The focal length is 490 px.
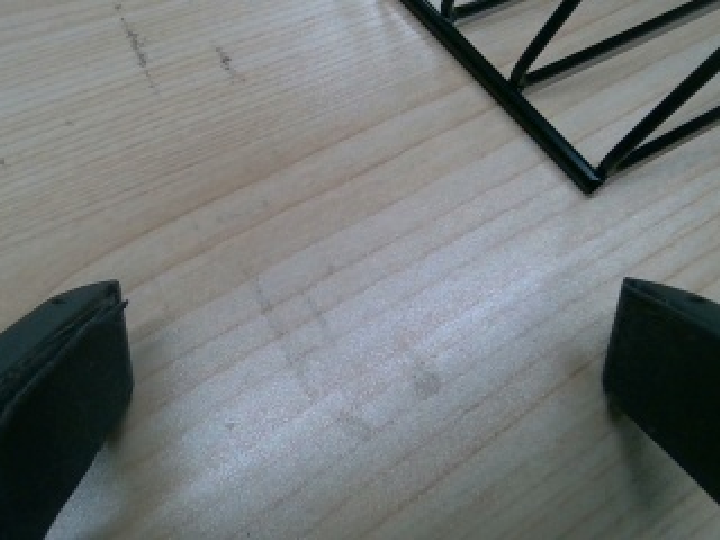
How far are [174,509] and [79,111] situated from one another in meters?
0.10

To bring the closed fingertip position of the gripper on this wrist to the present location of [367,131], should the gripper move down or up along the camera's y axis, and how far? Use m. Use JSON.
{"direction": "up", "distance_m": 0.044}

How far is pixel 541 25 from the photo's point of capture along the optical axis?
14.9 cm

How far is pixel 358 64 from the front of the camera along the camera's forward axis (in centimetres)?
13.9

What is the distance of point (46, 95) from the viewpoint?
0.419 ft

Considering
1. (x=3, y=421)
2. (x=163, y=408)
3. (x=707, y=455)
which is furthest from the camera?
(x=163, y=408)

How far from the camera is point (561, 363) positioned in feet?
0.34

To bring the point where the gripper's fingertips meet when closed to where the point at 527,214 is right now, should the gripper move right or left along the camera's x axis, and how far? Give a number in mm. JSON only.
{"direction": "right", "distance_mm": 40}

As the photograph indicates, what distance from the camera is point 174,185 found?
0.12 m

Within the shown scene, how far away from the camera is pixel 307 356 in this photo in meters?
0.10

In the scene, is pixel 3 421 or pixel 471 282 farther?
pixel 471 282

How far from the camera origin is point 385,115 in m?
0.13

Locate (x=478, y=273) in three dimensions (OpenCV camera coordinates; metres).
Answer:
(0.026, 0.001, 0.112)

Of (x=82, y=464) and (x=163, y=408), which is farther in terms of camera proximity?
(x=163, y=408)

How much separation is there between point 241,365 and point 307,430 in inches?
0.74

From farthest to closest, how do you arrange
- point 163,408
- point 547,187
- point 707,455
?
point 547,187 → point 163,408 → point 707,455

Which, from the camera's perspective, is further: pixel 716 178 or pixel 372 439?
pixel 716 178

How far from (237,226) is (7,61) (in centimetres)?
9.1

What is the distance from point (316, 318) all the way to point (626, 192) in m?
0.08

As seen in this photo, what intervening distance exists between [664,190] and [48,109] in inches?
6.33

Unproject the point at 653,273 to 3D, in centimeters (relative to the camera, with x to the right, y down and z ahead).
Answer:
(6.5, 0.1, 11.5)

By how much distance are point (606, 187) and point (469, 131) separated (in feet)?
0.12

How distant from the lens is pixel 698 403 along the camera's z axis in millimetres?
73

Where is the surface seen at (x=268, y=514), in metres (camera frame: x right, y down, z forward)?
(-0.017, 0.045, 0.088)

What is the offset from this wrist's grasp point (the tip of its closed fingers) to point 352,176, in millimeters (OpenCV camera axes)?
(-1, -31, 8)

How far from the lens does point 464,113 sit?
133 mm

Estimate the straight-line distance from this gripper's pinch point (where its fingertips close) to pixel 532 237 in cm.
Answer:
4.3
